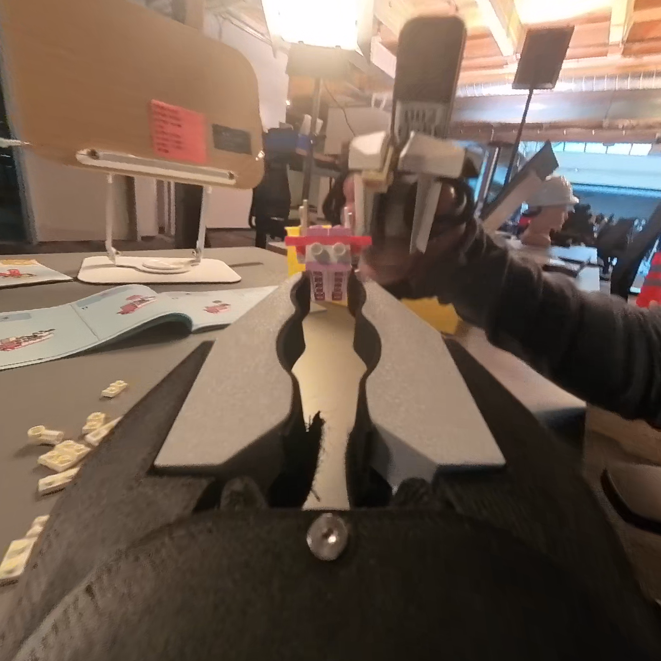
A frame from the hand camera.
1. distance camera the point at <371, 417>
0.074m
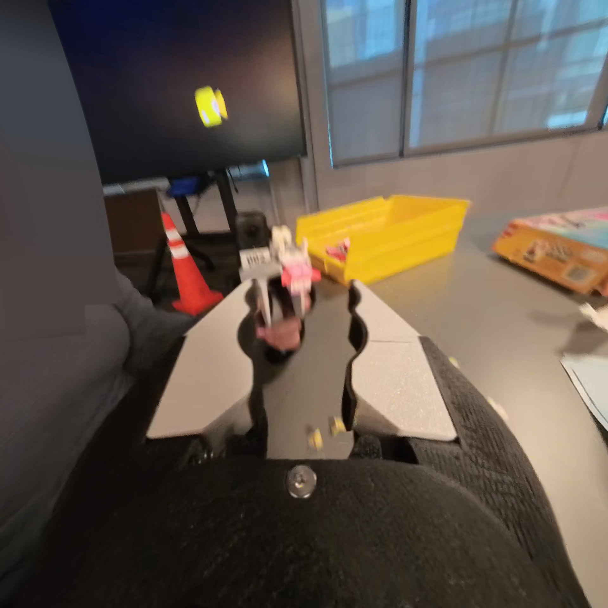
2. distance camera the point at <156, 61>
1.407m
